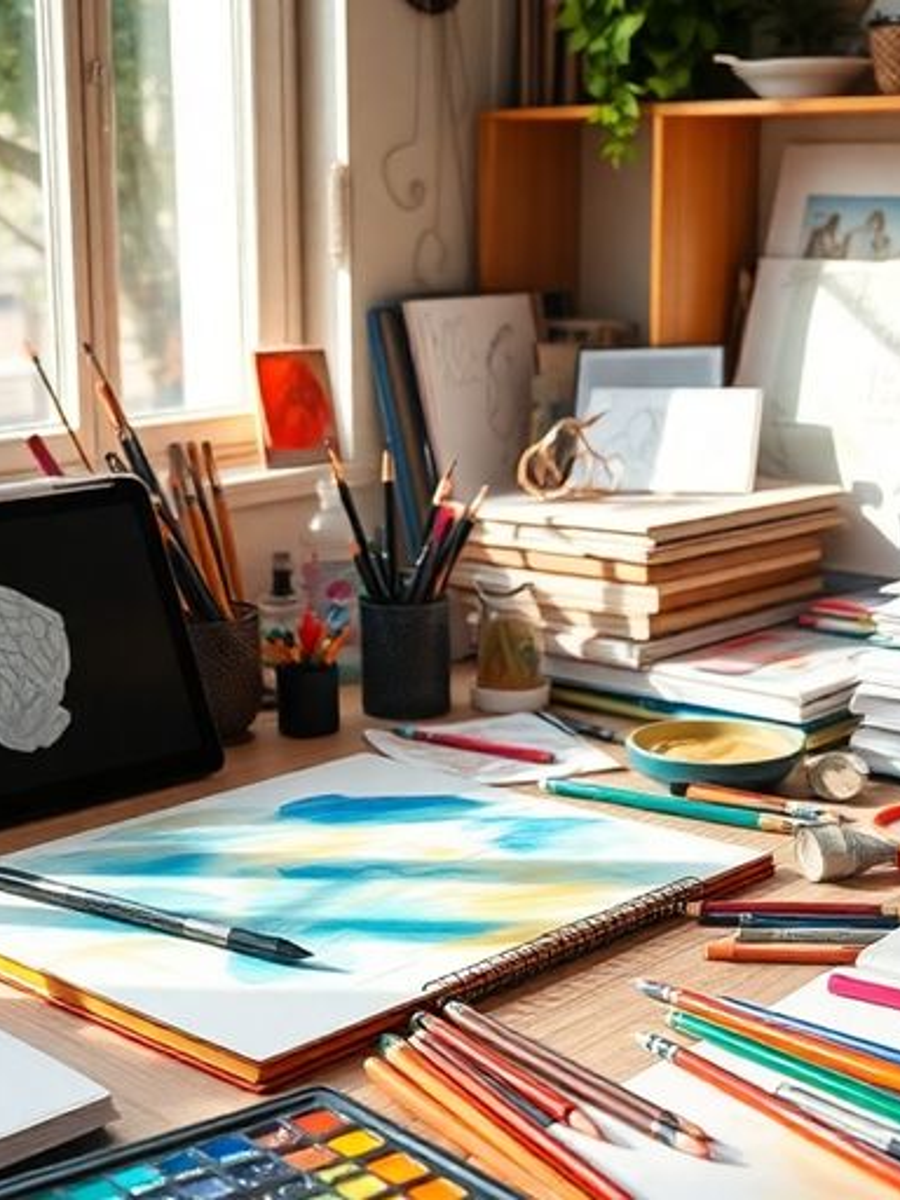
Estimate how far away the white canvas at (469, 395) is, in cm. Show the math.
Opposite edges: (467, 296), (496, 492)
Actual span ≈ 23.8 cm
Span in the image = √((496 − 467)² + (492 − 296)²) = 198 px
Focal length ≈ 1970 px
Distance from the camera = focal length × actual span / span in the image = 1970 × 23.8 / 198 = 236.8 cm
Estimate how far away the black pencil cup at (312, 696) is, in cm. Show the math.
Opposite edges: (307, 662), (307, 739)
Actual span ≈ 7.3 cm
Span in the image = 739 − 662 = 77 px
Distance from the camera = focal length × actual span / span in the image = 1970 × 7.3 / 77 = 186.8 cm
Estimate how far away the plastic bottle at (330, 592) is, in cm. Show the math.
Opposite edges: (331, 480), (345, 683)
Actual span ≈ 21.7 cm
Span in the image = √((345 − 331)² + (683 − 480)²) = 203 px
Distance from the camera = focal length × actual span / span in the image = 1970 × 21.7 / 203 = 210.6 cm
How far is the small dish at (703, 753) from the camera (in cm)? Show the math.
Opposite edges: (624, 749), (806, 755)
Actual span ≈ 16.0 cm
Span in the image = √((806 − 624)² + (755 − 749)²) = 182 px
Distance from the camera = focal length × actual span / span in the image = 1970 × 16.0 / 182 = 173.2 cm
